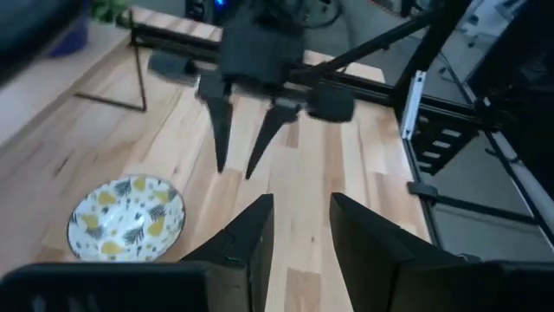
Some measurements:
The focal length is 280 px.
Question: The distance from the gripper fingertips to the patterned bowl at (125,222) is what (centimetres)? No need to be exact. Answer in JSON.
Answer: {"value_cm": 33}

